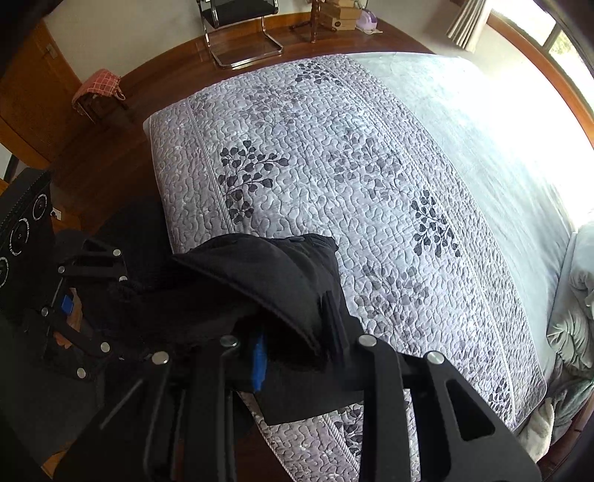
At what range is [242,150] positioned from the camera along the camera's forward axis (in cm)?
49.8

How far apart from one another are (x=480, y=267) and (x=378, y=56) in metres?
0.90

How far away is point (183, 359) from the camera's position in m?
0.07

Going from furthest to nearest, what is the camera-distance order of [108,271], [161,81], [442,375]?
[161,81] → [108,271] → [442,375]

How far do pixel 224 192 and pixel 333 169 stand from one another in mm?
250

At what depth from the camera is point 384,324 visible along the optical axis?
41.5 centimetres

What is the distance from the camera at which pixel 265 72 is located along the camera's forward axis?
597 millimetres

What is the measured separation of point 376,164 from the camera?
51.7 centimetres

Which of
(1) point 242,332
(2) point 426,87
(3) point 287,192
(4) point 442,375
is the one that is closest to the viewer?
(4) point 442,375

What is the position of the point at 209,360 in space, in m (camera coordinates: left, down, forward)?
(0.030, 0.040, 0.066)

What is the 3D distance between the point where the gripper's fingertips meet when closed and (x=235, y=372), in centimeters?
6.7

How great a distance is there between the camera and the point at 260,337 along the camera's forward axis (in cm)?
8.3

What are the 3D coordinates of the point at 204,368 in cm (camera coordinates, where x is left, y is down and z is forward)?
(3.1, 4.1, 6.2)

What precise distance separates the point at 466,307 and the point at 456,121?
65.5 cm

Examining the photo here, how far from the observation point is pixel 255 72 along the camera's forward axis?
60.1 centimetres

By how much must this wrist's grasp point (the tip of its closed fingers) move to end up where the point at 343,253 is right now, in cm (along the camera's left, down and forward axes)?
(-9.1, -1.4, 32.5)

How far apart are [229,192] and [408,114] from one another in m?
0.59

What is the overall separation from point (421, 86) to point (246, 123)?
69.1 cm

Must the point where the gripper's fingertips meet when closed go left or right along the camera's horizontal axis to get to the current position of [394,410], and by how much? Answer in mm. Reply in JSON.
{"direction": "right", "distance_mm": 25}

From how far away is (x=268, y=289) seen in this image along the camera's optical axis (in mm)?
93

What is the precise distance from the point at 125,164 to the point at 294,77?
1.22 m

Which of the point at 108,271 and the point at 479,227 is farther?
the point at 479,227

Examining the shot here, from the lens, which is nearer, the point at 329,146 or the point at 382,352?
the point at 382,352

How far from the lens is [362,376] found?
6.2cm

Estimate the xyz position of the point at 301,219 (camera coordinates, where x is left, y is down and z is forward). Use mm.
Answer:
(-7, -47, 466)

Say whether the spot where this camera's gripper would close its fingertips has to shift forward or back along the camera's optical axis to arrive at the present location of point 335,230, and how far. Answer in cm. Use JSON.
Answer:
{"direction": "forward", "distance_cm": 33.7}

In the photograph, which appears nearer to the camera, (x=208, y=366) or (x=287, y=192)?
(x=208, y=366)
